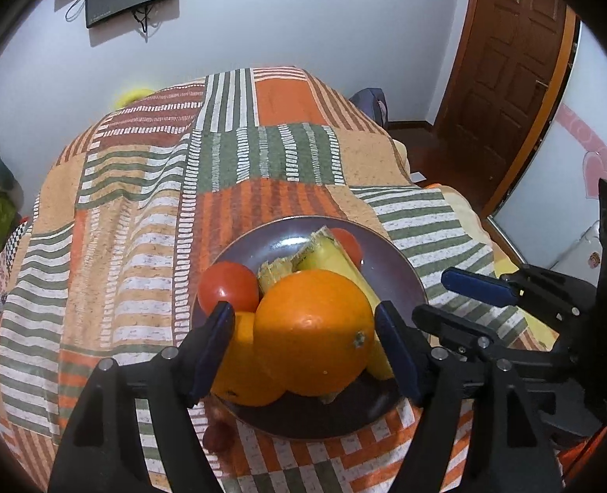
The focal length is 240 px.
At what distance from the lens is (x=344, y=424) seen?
134mm

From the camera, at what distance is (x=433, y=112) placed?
1.634 meters

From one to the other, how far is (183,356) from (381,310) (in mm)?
85

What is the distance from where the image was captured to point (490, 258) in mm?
222

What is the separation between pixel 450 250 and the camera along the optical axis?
0.245 meters

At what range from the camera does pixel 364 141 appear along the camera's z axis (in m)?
0.364

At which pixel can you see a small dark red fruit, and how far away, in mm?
(218, 437), 124 mm

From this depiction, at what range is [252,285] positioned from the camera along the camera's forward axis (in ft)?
0.569

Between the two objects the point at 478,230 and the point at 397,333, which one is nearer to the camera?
the point at 397,333

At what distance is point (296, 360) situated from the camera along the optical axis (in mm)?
90

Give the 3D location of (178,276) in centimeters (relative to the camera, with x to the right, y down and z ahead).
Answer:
(-11.9, 2.9, 20.9)

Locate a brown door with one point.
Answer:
[501, 87]

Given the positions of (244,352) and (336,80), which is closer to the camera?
(244,352)

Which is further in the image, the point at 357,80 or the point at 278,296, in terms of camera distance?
the point at 357,80

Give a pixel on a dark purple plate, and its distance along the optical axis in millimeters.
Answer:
(273, 240), 222 millimeters

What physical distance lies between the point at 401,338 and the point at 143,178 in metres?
0.347

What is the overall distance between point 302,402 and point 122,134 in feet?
1.403

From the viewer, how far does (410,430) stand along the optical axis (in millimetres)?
133

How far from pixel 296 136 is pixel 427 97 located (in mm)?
1939

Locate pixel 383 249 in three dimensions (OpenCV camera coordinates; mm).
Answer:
(72, 3, 211)
